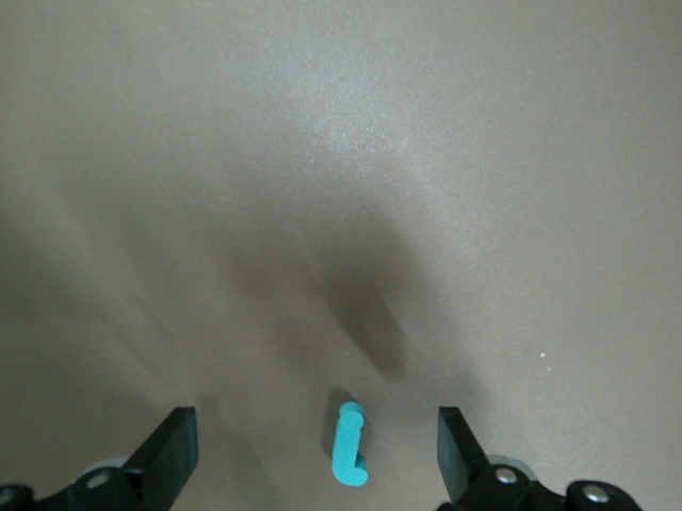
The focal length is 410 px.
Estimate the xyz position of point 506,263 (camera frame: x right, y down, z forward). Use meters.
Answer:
(0.063, 0.001, 0.160)

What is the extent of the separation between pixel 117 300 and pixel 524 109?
6.75 inches

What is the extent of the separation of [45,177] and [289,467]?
0.150 m

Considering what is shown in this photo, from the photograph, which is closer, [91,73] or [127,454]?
[91,73]

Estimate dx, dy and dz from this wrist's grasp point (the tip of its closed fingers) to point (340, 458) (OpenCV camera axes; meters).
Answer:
(0.009, 0.017, -0.001)

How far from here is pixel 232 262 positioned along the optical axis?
15.9cm

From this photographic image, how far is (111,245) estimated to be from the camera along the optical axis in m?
0.157

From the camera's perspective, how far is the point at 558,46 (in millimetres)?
148

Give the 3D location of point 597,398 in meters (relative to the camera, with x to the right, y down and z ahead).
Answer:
(0.105, 0.057, 0.169)

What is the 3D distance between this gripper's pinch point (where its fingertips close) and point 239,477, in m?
0.046

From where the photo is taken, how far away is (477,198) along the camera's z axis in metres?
0.156

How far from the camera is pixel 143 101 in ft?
0.490

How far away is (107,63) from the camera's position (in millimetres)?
147

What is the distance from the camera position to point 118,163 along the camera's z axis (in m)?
0.153

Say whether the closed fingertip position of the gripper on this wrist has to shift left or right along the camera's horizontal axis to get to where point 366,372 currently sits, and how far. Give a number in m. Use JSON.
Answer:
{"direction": "right", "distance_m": 0.019}

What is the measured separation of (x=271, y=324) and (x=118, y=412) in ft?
0.243

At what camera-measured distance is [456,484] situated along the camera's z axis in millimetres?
122

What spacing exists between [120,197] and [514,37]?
156 millimetres

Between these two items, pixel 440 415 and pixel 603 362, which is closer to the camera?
pixel 440 415

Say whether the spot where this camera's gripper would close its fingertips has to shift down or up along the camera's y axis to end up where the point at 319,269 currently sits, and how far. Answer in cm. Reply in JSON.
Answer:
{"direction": "up", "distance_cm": 5.8}

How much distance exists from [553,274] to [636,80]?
3.01 inches

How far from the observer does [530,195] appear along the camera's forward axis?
0.512 feet

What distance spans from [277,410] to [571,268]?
5.13 inches

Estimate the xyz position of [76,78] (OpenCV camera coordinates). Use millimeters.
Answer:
(-97, -66, 148)
